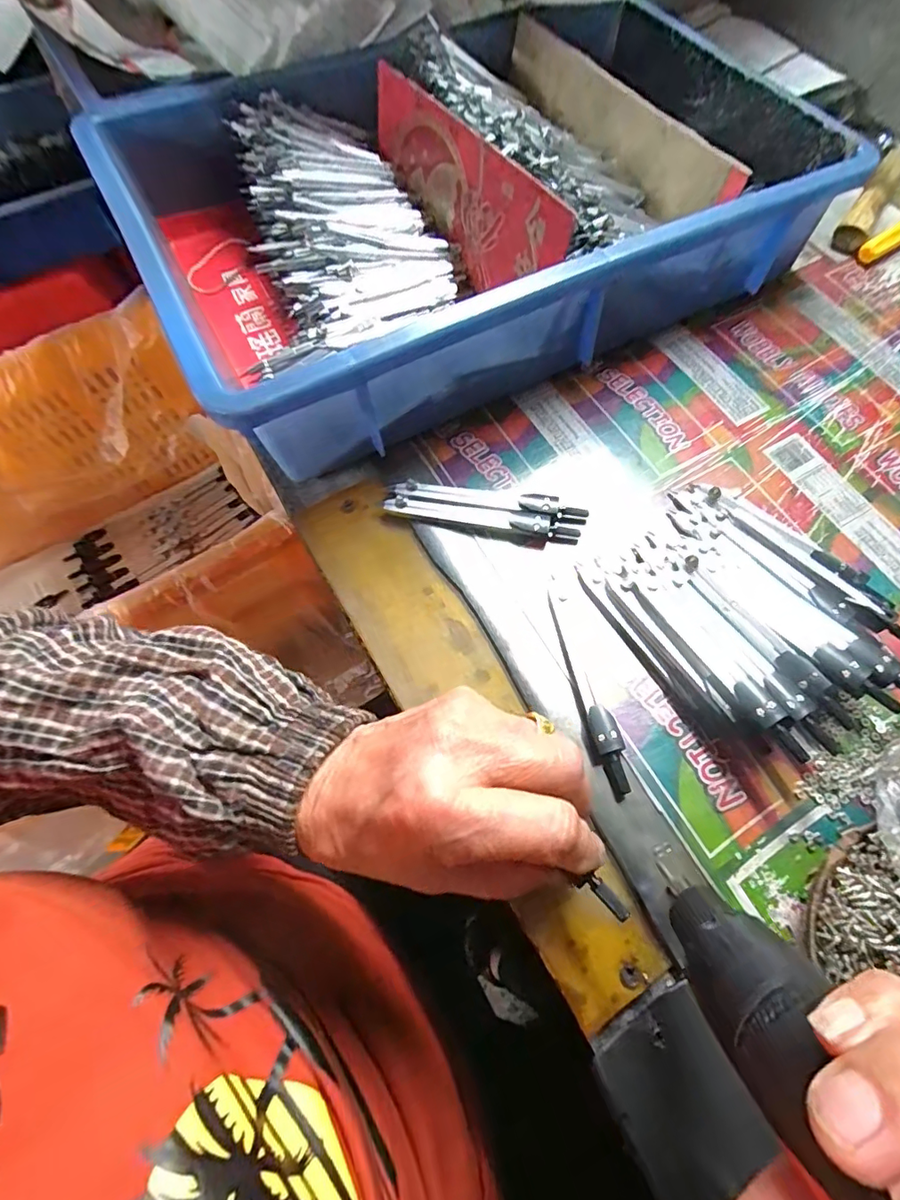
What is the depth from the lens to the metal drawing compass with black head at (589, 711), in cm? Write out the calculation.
Edges: (550, 581), (623, 801)
True size across the view ≈ 11.6 cm
Size in the image = √((623 − 550)² + (801 − 581)²) = 232 px
Focal length ≈ 500 px
Distance = focal length × true size / size in the image = 500 × 11.6 / 232 = 25.0 cm
